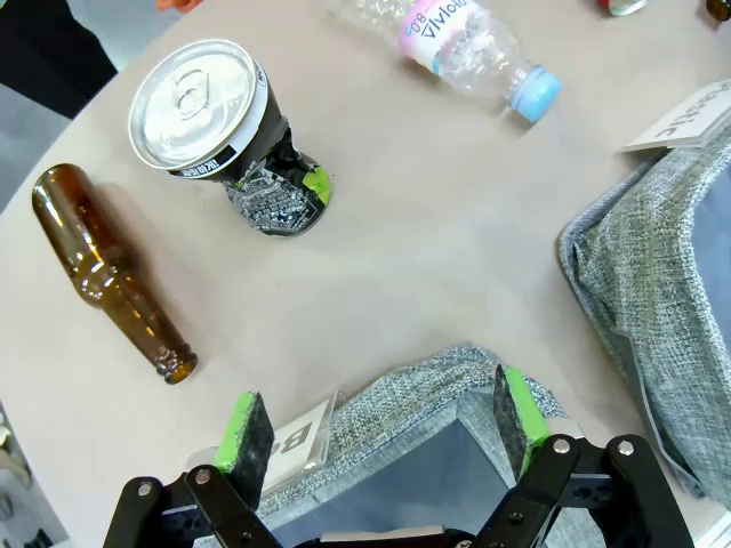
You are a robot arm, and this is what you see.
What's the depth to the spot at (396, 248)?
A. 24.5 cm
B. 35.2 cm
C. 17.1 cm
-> A. 24.5 cm
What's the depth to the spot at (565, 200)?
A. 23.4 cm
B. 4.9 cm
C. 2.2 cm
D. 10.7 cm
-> A. 23.4 cm
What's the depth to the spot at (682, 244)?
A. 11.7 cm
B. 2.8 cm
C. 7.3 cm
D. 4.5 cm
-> A. 11.7 cm
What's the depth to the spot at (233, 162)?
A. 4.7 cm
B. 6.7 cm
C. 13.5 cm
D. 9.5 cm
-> C. 13.5 cm
